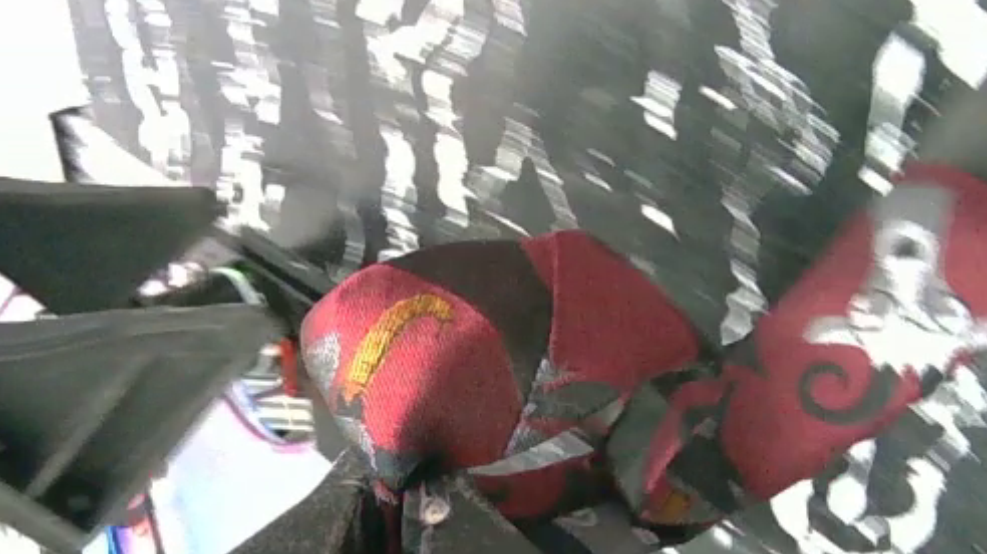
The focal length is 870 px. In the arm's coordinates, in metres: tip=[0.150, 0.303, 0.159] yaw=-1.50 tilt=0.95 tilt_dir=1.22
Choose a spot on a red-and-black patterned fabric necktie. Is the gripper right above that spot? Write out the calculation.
Red-and-black patterned fabric necktie: at (474, 364)
Where the gripper would land: (828, 238)
Gap right in the image: about 0.012 m, after correcting for the viewing angle (in raw pixels, the point is left of the landing spot)
Gap up in the image: about 0.019 m, after correcting for the viewing angle (in raw pixels, the point is below the landing spot)
Image right, in the arm's axes = (cos(yaw), sin(yaw)) = (cos(-1.50), sin(-1.50)) = (0.071, -0.997)
Image up, in the arm's axes = (-sin(yaw), cos(yaw)) = (0.997, 0.071)
Move = gap right * image right + gap up * image up = 0.012 * (0.071, -0.997) + 0.019 * (0.997, 0.071) = (0.020, -0.011) m
Goal = tip + move = (0.150, 0.303) + (0.020, -0.011) = (0.170, 0.292) m
Distance to move = sqrt(0.020^2 + (-0.011)^2) = 0.023 m
Lined up (within 0.02 m)? 0.023 >= 0.02, so no
